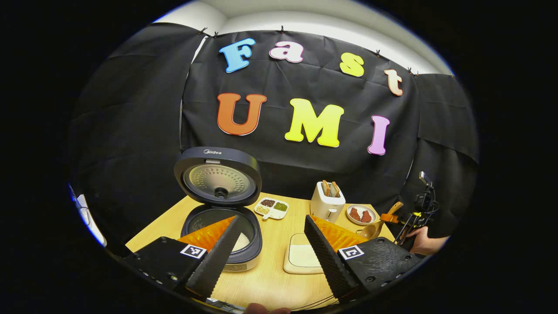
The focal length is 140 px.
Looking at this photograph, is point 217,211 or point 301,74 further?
point 301,74

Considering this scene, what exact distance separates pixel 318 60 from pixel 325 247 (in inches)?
38.45

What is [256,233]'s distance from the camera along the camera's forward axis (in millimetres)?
318

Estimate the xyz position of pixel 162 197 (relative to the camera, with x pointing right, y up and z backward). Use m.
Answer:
(-0.775, -0.293, -0.654)

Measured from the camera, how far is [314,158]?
2.643 ft

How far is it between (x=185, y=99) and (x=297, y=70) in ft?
2.462

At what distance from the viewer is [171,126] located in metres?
0.669

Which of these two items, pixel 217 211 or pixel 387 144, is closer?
pixel 217 211

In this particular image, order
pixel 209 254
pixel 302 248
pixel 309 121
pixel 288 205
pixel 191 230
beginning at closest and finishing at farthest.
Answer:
pixel 209 254
pixel 191 230
pixel 302 248
pixel 288 205
pixel 309 121

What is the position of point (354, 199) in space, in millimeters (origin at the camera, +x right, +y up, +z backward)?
(534, -320, -831)

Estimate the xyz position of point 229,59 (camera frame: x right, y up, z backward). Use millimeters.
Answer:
(-331, 763, -661)

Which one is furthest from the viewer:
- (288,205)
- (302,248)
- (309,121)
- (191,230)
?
(309,121)

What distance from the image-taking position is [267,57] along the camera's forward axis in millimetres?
660

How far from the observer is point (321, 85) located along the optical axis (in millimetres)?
691

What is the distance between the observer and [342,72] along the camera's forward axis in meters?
0.634

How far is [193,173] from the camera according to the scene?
0.285 metres

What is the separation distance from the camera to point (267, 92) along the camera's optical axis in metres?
0.736

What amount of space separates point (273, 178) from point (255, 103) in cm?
52.4

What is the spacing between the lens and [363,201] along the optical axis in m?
0.808

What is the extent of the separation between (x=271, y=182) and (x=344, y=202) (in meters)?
0.469

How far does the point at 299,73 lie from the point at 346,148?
0.597m

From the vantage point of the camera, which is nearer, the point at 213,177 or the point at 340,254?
the point at 340,254

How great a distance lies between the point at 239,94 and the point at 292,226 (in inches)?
33.36
